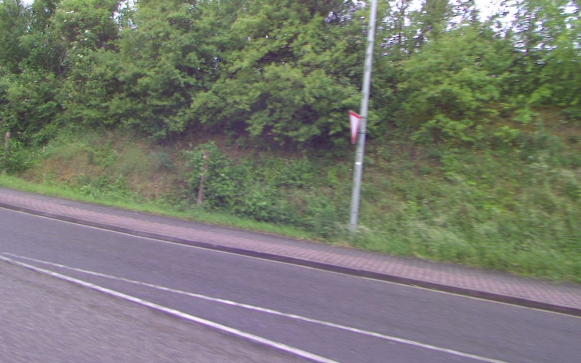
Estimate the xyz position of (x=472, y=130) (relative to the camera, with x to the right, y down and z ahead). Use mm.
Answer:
(4968, -1353, 13707)

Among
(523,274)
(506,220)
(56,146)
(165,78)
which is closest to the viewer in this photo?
(523,274)

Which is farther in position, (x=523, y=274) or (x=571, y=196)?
(x=571, y=196)

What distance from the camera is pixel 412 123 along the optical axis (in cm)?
1438

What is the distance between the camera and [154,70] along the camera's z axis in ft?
51.9

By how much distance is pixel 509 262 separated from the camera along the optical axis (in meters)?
11.2

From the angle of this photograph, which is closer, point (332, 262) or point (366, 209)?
point (332, 262)

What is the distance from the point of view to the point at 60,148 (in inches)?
705

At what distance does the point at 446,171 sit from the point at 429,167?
0.43 m

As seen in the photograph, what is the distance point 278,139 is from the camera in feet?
46.9

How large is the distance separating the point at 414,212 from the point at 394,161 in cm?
178

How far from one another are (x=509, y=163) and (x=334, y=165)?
4.54 metres

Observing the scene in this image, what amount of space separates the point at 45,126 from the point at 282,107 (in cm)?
1083

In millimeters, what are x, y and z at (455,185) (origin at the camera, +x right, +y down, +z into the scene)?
(4321, 104, 13096)

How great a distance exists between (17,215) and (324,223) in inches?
313

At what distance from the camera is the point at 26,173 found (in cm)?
1805

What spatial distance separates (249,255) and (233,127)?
7420mm

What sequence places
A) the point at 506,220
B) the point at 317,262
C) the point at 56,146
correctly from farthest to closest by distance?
the point at 56,146, the point at 506,220, the point at 317,262

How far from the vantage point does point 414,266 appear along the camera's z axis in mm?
10313

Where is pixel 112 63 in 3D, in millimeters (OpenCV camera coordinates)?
(-6755, -4306, 17142)

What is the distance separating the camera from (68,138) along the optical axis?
18.2 meters

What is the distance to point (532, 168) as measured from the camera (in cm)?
1279

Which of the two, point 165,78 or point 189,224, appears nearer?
point 189,224
